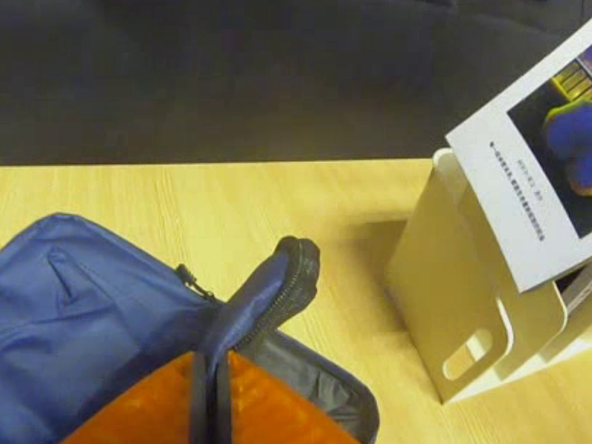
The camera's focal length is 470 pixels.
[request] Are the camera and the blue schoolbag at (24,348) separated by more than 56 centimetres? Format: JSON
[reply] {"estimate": false}
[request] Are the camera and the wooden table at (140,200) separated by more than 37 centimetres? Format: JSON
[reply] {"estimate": true}
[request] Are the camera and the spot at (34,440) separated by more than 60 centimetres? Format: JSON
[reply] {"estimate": false}
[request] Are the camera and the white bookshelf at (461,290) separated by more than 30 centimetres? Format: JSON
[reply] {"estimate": true}
